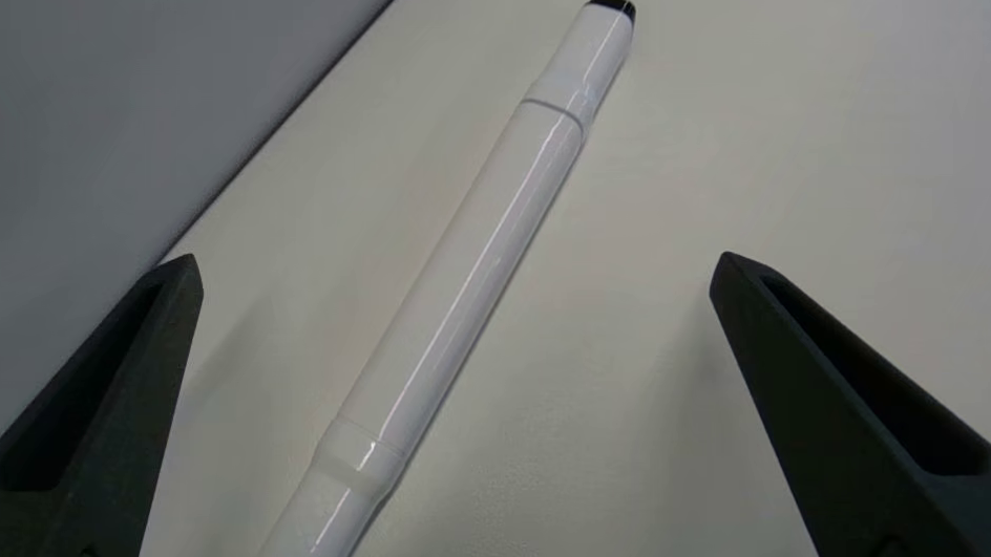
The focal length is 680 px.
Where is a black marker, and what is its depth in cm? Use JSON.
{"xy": [457, 308], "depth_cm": 14.0}
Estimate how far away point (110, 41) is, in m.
0.121
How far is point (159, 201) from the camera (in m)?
0.154
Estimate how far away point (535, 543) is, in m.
0.134
